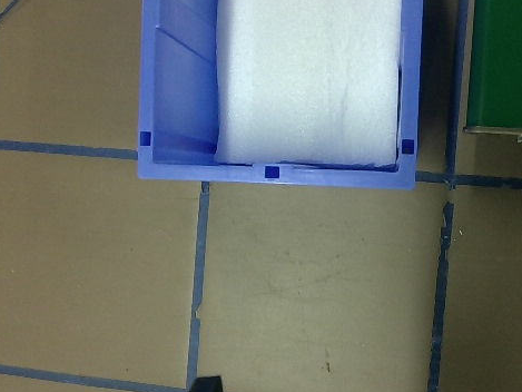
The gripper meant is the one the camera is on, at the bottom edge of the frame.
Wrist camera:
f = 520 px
### How much does the wrist need to advance for the fingertips to be even with the blue bin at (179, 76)?
10.4 inches from the fingertips.

### In the wrist camera image, does the gripper need to move up or down to point straight at the blue bin?
The answer is up.

### hmm, the blue bin... left of my hand or right?
I'd say left.

